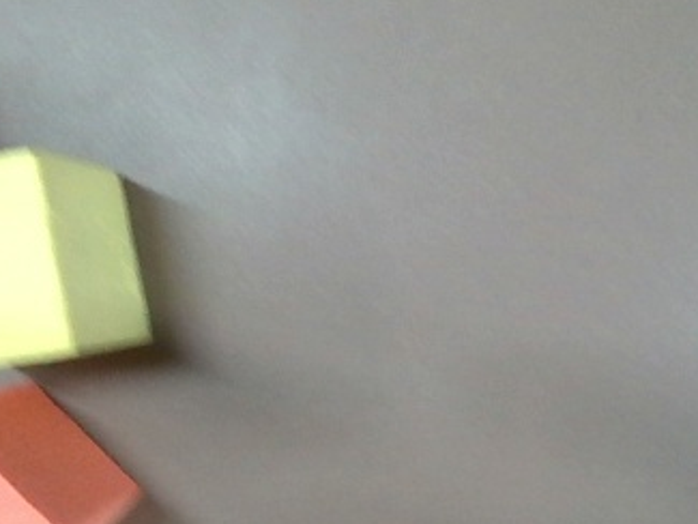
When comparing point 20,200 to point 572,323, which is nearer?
point 20,200

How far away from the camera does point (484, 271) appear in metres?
0.30

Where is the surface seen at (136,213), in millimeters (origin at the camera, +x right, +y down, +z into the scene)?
(-78, -17, 319)

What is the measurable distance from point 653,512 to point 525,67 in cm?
16.5

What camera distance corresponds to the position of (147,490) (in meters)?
0.32

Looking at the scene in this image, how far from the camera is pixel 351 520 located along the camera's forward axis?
0.30 m

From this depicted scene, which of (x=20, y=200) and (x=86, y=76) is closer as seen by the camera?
(x=20, y=200)

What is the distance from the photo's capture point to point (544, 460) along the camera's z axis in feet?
0.96

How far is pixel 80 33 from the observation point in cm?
32.2

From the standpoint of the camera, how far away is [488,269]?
29.6 cm

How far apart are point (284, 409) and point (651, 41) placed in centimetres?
18.4

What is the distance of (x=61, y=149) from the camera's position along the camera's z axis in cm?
32.4

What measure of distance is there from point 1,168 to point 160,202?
0.06m

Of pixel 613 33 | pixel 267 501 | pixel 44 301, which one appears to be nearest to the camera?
pixel 44 301

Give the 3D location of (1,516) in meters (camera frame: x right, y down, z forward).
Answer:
(-0.109, 0.080, 0.263)

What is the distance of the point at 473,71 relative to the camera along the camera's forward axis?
0.30m

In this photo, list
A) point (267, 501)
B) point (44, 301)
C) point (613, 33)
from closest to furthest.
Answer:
point (44, 301) < point (613, 33) < point (267, 501)

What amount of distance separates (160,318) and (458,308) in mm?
111

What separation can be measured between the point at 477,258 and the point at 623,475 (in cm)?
9.4

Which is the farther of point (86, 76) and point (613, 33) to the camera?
point (86, 76)

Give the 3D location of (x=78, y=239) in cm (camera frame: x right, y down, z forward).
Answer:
(-8.7, -0.7, 28.0)

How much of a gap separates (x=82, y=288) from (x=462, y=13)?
15.9 cm

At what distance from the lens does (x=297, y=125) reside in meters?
0.31
